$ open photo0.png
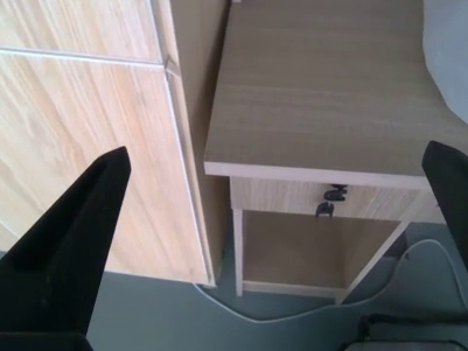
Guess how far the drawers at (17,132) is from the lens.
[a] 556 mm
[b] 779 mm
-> [a]
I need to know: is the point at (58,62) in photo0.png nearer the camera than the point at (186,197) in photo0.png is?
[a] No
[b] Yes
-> [b]
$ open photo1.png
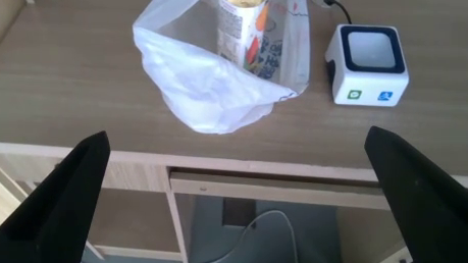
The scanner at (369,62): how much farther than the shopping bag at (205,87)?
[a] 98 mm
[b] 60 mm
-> [a]
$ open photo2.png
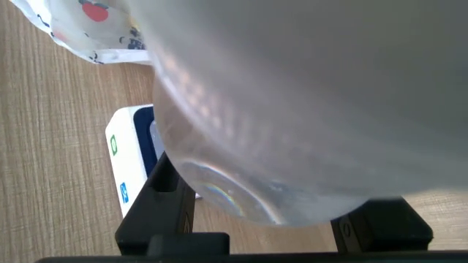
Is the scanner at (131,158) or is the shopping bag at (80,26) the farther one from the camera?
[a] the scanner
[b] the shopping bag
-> [b]
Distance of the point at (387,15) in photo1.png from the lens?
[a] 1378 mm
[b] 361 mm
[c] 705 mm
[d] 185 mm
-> [c]
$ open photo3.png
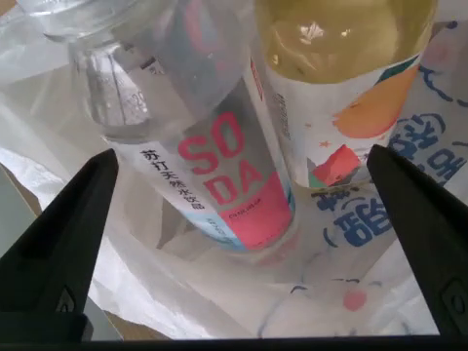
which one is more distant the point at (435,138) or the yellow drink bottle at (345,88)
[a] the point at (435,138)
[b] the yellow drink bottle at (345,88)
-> [a]
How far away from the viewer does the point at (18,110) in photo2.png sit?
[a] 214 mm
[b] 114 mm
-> [a]
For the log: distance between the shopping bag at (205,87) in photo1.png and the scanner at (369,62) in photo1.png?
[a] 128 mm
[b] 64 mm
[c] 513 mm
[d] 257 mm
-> [d]
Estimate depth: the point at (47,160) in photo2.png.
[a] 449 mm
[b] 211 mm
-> [b]
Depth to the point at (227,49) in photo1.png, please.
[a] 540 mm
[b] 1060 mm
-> [a]
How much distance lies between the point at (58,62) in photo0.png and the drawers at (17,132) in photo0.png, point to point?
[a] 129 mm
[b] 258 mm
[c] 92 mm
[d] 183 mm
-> [d]
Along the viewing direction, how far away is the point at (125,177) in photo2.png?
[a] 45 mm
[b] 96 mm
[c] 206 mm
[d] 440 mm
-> [c]
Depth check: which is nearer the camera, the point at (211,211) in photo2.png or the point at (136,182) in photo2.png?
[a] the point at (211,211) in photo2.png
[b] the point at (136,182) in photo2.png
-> [b]
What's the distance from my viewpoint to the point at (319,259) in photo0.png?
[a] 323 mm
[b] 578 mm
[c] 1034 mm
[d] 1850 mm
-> [c]
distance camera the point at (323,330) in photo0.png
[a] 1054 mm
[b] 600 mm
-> [a]
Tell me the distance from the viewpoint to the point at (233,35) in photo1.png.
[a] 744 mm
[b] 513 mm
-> [b]
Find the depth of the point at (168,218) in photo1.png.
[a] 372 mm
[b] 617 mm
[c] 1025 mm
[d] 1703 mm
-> [c]
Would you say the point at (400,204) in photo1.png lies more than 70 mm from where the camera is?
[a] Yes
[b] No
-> [a]
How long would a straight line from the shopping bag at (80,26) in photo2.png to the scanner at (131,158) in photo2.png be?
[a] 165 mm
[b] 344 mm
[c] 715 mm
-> [a]
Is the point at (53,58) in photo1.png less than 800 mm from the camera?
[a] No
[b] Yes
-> [b]
